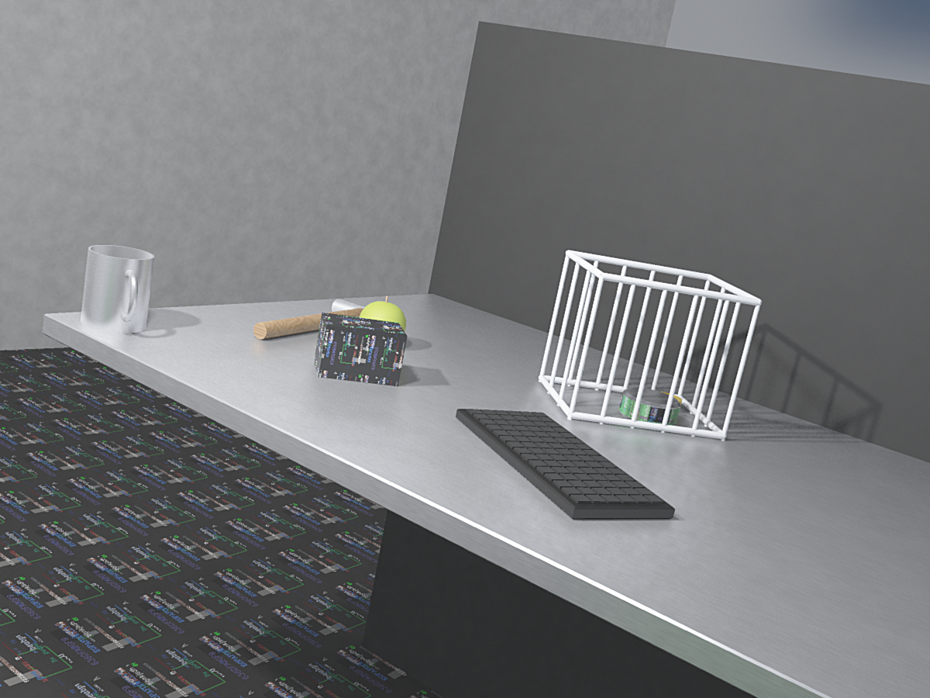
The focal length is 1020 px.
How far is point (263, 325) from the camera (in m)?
1.49
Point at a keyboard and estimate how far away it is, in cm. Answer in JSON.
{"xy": [563, 466], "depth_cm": 116.2}
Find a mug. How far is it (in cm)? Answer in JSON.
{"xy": [117, 288], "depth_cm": 137.7}
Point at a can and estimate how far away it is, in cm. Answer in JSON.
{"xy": [649, 406], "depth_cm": 144.4}
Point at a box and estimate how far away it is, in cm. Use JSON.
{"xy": [359, 349], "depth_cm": 137.6}
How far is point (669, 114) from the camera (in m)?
1.77
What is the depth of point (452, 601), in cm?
213.7
